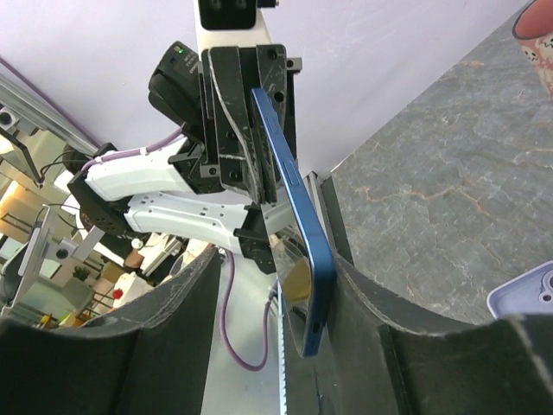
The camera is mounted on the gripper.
Depth check: is the point at 349,287 in front of the point at 409,79 from the camera's point of view?
[A] Yes
[B] No
A
Give the depth of the point at 490,229 relative to the camera.
[A] 14.5 in
[B] 7.5 in
A
How long would a straight line from the point at 543,109 to the point at 409,79 be?
[A] 12.7 in
[B] 18.2 in
[C] 8.9 in
A
Which has the lower depth value, the point at 543,109 or the point at 539,19?
[A] the point at 539,19
[B] the point at 543,109
A
Who is nearer to the camera, the point at 139,316 or the point at 166,98?
[A] the point at 139,316
[B] the point at 166,98
A
